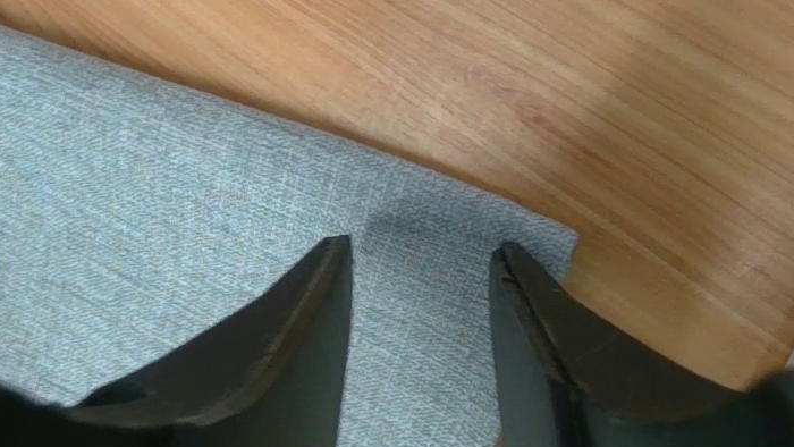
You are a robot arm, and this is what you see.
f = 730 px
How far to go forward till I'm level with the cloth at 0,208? 37 millimeters.
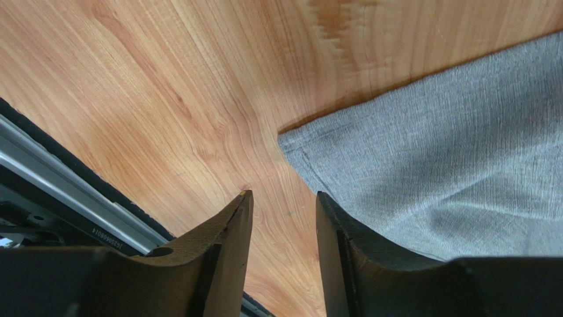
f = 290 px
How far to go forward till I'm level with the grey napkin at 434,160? 25 millimeters.
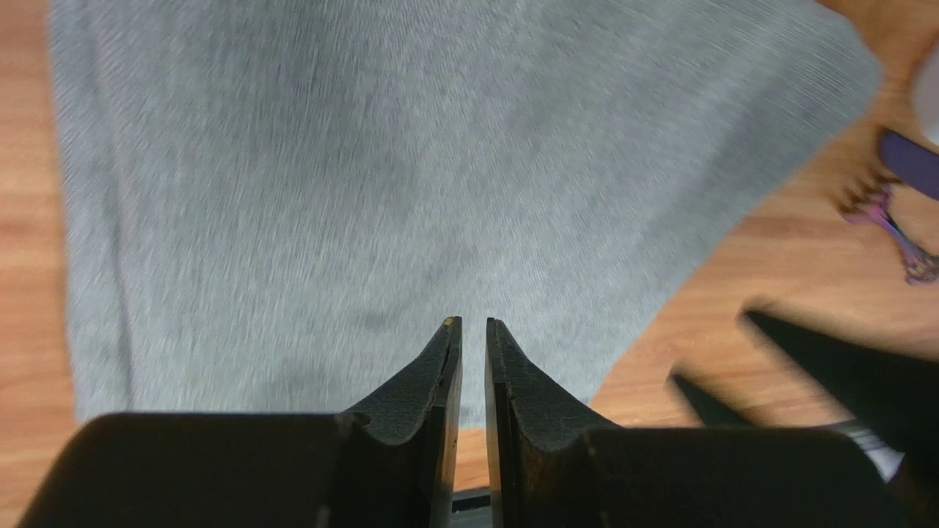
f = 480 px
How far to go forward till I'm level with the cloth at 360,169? 55 millimeters.
